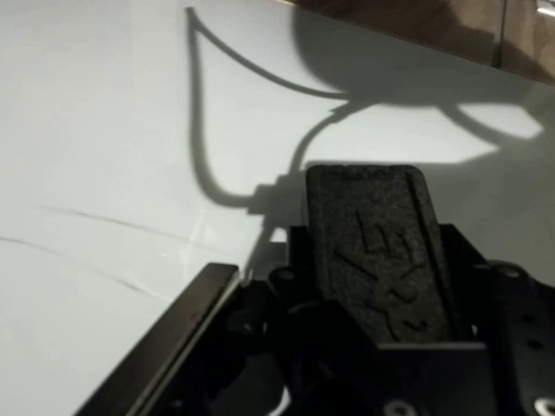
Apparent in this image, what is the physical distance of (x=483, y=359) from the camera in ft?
0.297

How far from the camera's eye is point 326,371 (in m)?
0.083

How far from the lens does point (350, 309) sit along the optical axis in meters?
0.133

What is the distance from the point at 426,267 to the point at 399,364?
6.0cm

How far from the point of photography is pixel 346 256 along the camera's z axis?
0.474ft

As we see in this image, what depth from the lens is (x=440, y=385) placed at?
0.084m

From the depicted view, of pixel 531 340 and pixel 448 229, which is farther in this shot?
pixel 448 229

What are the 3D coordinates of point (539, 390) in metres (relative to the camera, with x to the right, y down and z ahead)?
(0.046, 0.032, 0.072)

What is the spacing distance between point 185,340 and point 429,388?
0.052m

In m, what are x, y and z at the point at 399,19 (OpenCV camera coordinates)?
(0.151, -0.233, 0.517)

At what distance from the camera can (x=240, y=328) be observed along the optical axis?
114 millimetres

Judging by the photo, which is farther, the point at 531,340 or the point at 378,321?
the point at 378,321

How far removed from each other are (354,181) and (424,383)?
9.5 centimetres

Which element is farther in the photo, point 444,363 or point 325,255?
point 325,255

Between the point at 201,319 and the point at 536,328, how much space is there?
0.076m

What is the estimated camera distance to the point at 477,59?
474mm

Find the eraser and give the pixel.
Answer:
(376, 248)

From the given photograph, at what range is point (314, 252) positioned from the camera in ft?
0.483
